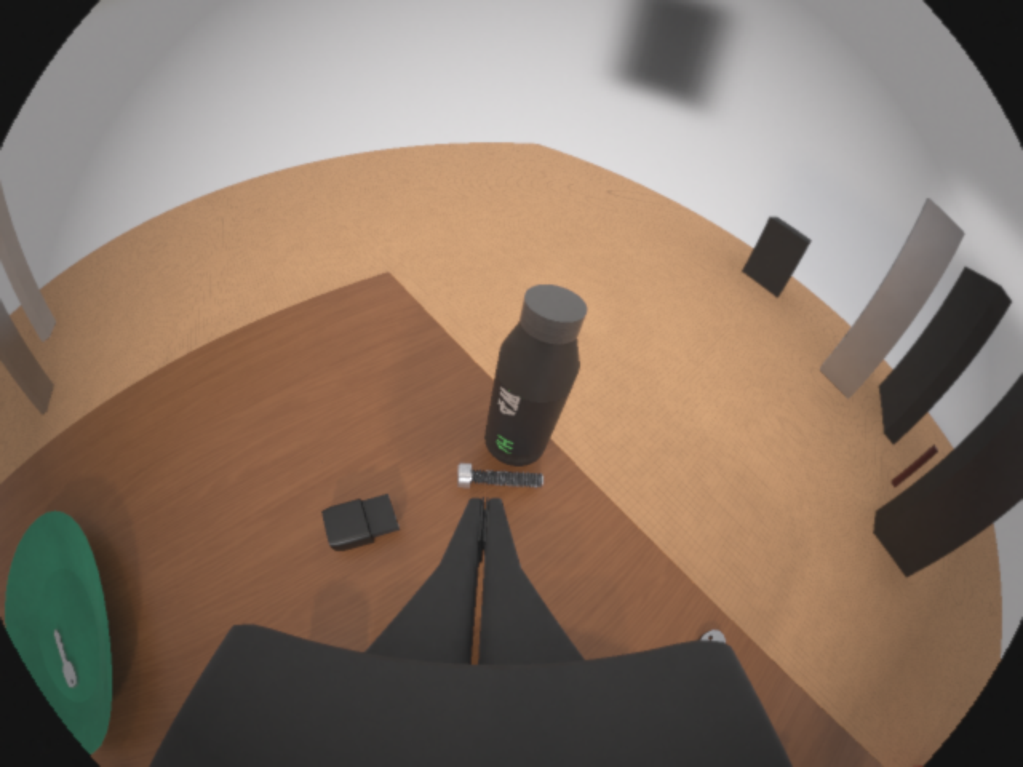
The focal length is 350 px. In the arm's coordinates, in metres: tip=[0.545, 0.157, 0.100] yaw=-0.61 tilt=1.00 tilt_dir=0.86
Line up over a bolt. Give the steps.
Bolt: pixel (496, 478)
Where the gripper would land, going straight down: (478, 537)
Error right in the image ≈ 0.009 m
Error up in the image ≈ 0.034 m
Image right, in the arm's axes = (cos(yaw), sin(yaw)) = (cos(-0.61), sin(-0.61)) = (0.820, -0.573)
Image up, in the arm's axes = (-sin(yaw), cos(yaw)) = (0.573, 0.820)
Move = error right * image right + error up * image up = 0.009 * (0.820, -0.573) + 0.034 * (0.573, 0.820) = (0.027, 0.023) m
Target = tip + move = (0.545, 0.157) + (0.027, 0.023) = (0.572, 0.180) m
Distance to move = sqrt(0.027^2 + 0.023^2) = 0.035 m
Lined up already (within 0.02 m)? 0.035 >= 0.02, so no
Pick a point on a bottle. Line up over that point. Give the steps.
Bottle: pixel (534, 374)
Where the gripper would land, going straight down: (478, 537)
Error right in the image ≈ 0.019 m
Error up in the image ≈ 0.053 m
Image right, in the arm's axes = (cos(yaw), sin(yaw)) = (cos(-0.61), sin(-0.61)) = (0.820, -0.573)
Image up, in the arm's axes = (-sin(yaw), cos(yaw)) = (0.573, 0.820)
Move = error right * image right + error up * image up = 0.019 * (0.820, -0.573) + 0.053 * (0.573, 0.820) = (0.046, 0.033) m
Target = tip + move = (0.545, 0.157) + (0.046, 0.033) = (0.591, 0.190) m
Distance to move = sqrt(0.046^2 + 0.033^2) = 0.057 m
Lined up already (within 0.02 m)? 0.057 >= 0.02, so no
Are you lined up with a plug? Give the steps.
Plug: pixel (358, 521)
Where the gripper would land, going straight down: (478, 537)
Error right in the image ≈ -0.068 m
Error up in the image ≈ -0.002 m
Image right, in the arm's axes = (cos(yaw), sin(yaw)) = (cos(-0.61), sin(-0.61)) = (0.820, -0.573)
Image up, in the arm's axes = (-sin(yaw), cos(yaw)) = (0.573, 0.820)
Move = error right * image right + error up * image up = -0.068 * (0.820, -0.573) + (-0.002) * (0.573, 0.820) = (-0.057, 0.037) m
Target = tip + move = (0.545, 0.157) + (-0.057, 0.037) = (0.488, 0.194) m
Distance to move = sqrt((-0.057)^2 + 0.037^2) = 0.068 m
Lined up (within 0.02 m)? 0.068 >= 0.02, so no
